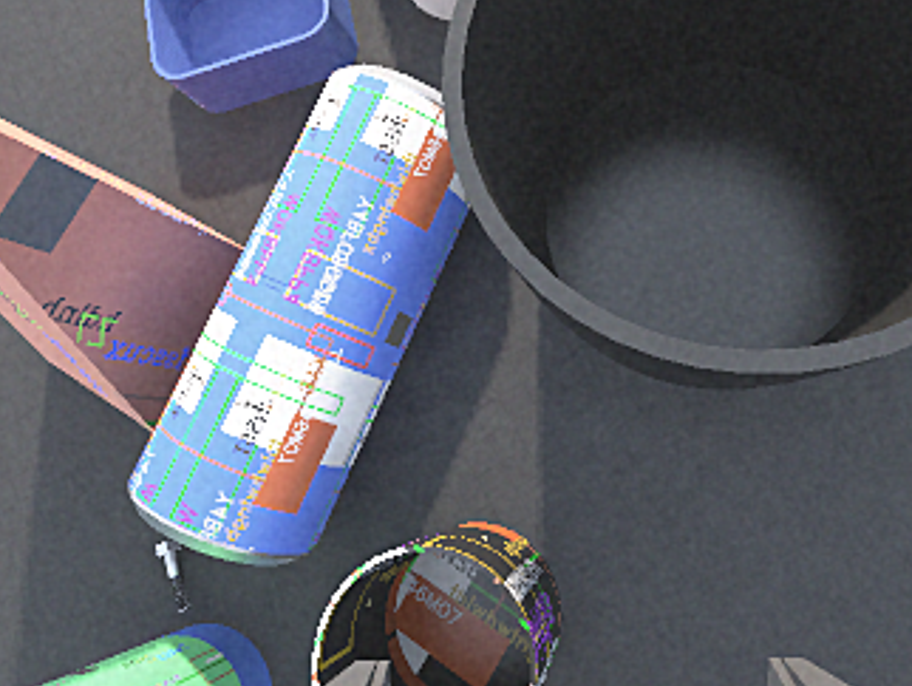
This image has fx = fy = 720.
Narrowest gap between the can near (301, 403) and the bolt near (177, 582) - 2.1 centimetres
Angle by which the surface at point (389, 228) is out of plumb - 48 degrees
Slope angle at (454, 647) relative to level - 0 degrees
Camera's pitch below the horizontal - 73 degrees
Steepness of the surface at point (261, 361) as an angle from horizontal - 9 degrees
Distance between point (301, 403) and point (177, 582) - 8.9 centimetres
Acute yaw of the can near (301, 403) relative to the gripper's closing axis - 66 degrees
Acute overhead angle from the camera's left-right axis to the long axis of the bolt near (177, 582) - 67 degrees
